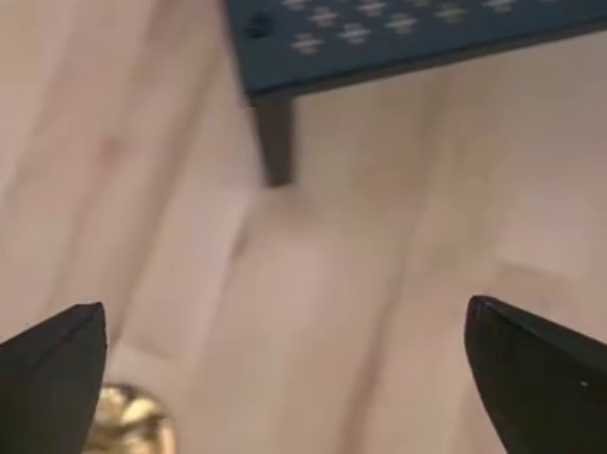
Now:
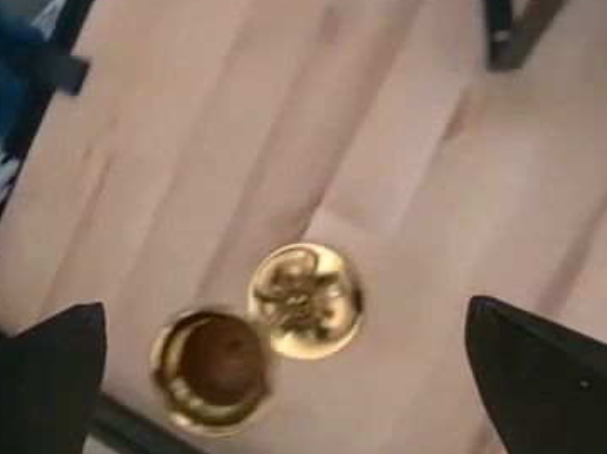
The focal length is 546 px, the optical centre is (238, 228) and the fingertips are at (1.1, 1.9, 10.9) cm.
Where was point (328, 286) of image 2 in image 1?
[126, 435]
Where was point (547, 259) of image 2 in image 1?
[348, 366]
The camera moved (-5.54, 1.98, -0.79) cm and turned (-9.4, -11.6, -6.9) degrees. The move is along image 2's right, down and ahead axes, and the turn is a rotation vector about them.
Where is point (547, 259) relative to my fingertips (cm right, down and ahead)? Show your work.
In image 1: (348, 366)
Lens distortion: small
Corrected for the turn = (348, 366) rotated by (9.4, 11.6, 6.9) degrees = (451, 298)
Disparity in x = 451 - 547 = -96 px
Pixels from centre = 451 - 238 = 213 px
Depth = (focal length · move right - pixels from centre · move ahead) / disparity = (546 · (-5.54) - 213 · (-0.79)) / (-96) = (-3024.84 - (-168.27)) / (-96) = -2856.57 / (-96) = 29.8 cm
Right of the camera = (x - centre x) · depth / focal length = (547 - 238) · 29.8 / 546 = 16.9 cm
Down from the camera = (y - centre y) · depth / focal length = (259 - 228) · 29.8 / 546 = 1.7 cm
Offset = (right, down, depth) - fingertips = (16.9, 1.7, 29.8) - (1.1, 1.9, 10.9) = (15.8, -0.2, 18.9) cm
Between the fingers? no
